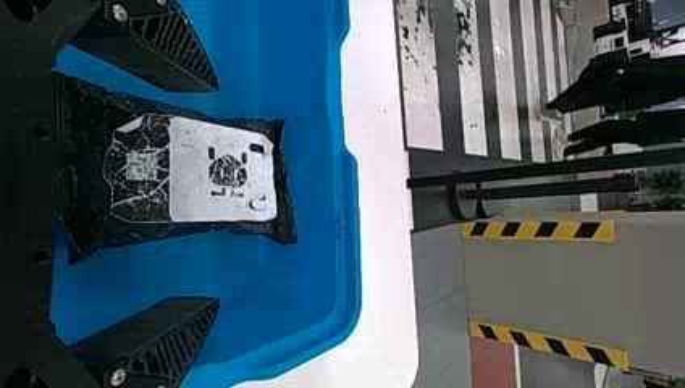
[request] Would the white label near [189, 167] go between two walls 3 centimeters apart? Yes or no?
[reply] no
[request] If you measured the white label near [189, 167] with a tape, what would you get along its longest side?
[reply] 9.2 centimeters
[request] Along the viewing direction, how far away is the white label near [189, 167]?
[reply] 18.4 centimeters
